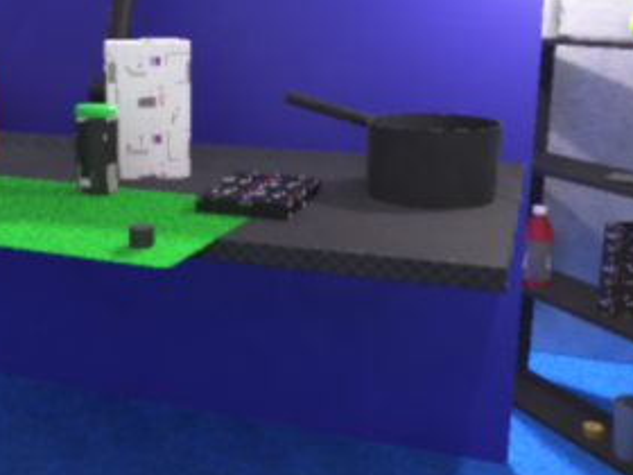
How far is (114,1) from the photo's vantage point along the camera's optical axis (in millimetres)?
1658

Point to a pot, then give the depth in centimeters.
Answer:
(423, 157), 127.3 centimeters

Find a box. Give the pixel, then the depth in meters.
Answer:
(258, 195), 1.237 meters

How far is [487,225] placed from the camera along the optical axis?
3.984 ft

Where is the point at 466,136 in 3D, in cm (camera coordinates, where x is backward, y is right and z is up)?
(-126.8, 21.0, 14.4)

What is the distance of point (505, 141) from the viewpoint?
1672 mm

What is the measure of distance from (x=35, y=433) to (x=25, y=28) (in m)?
0.890

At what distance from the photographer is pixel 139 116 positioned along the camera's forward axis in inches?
56.09

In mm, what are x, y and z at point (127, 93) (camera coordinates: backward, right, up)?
(-1410, -312, 239)

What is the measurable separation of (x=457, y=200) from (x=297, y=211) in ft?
0.766

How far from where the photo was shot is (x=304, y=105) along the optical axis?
146.0cm

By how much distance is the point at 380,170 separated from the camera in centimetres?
131.9

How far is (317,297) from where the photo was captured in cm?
184.4

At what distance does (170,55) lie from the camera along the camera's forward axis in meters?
1.412
